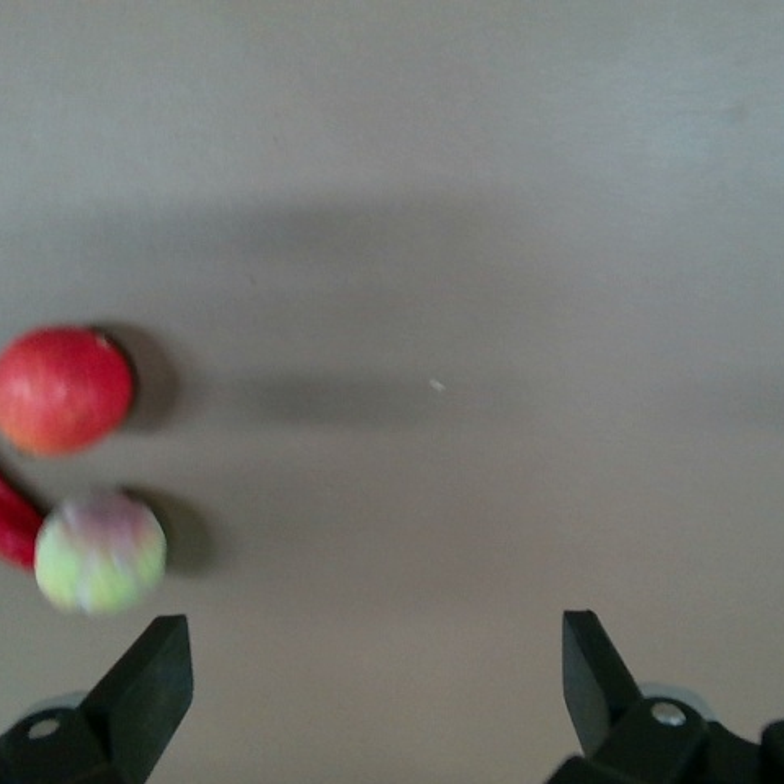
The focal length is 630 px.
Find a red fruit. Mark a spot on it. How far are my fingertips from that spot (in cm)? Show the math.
Where the fingertips would meet: at (377, 624), depth ≈ 16.4 cm
Red fruit: at (57, 391), depth ≈ 35.3 cm
Ahead = object depth - fingertip depth = 35.3 - 16.4 = 18.9 cm
Right of the fingertips ≈ -19.2 cm
Down from the fingertips ≈ -6.2 cm
Straight-line distance = sqrt(ahead^2 + right^2 + down^2) = sqrt(18.9^2 + (-19.2)^2 + (-6.2)^2) = 27.6 cm
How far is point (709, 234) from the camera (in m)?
0.337
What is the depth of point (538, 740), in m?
0.463
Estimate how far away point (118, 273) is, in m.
0.392
